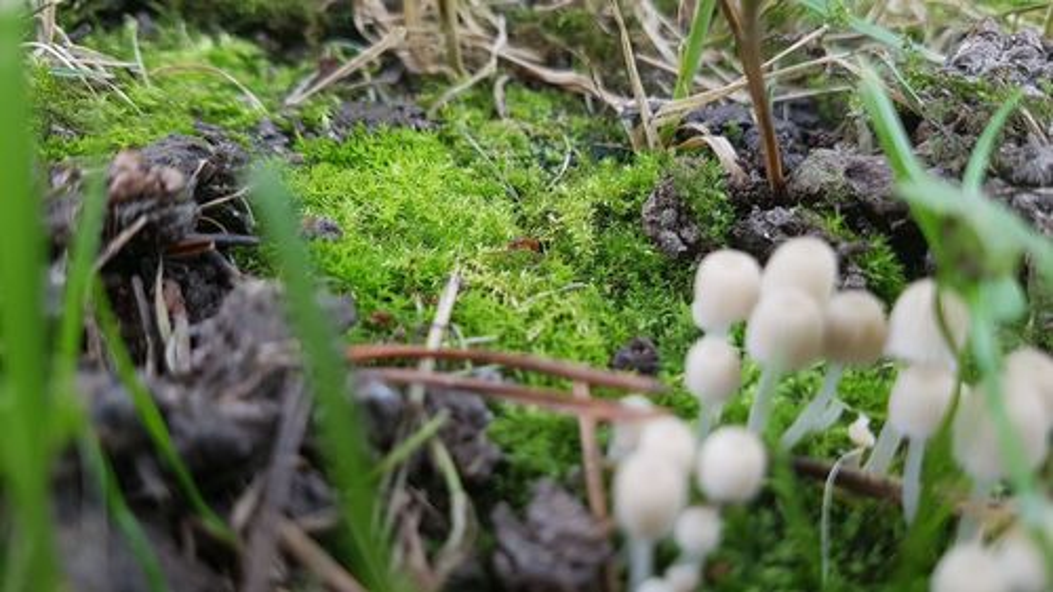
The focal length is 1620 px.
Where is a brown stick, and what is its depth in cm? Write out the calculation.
Pixel: (512, 361)
Edge pixels: (348, 348), (664, 386)
Apparent size = √((664 − 348)² + (386 − 348)²) = 318 px
Real size ≈ 4.2 cm
Depth = focal length × real size / apparent size = 1620 × 4.2 / 318 = 21.4 cm
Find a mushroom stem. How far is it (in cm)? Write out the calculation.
Pixel: (813, 407)
Edge pixels: (784, 449), (843, 367)
Apparent size = √((843 − 784)² + (449 − 367)²) = 101 px
Real size ≈ 1.3 cm
Depth = focal length × real size / apparent size = 1620 × 1.3 / 101 = 20.9 cm
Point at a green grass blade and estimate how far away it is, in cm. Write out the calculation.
Pixel: (154, 418)
Edge pixels: (95, 283), (228, 542)
Apparent size = √((228 − 95)² + (542 − 283)²) = 291 px
Real size ≈ 3.3 cm
Depth = focal length × real size / apparent size = 1620 × 3.3 / 291 = 18.4 cm
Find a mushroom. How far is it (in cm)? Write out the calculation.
Pixel: (841, 352)
Edge pixels: (788, 449), (870, 293)
Apparent size = √((870 − 788)² + (449 − 293)²) = 176 px
Real size ≈ 2.2 cm
Depth = focal length × real size / apparent size = 1620 × 2.2 / 176 = 20.3 cm
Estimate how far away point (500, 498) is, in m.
0.21
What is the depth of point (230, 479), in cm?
19.5
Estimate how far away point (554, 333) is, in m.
0.24
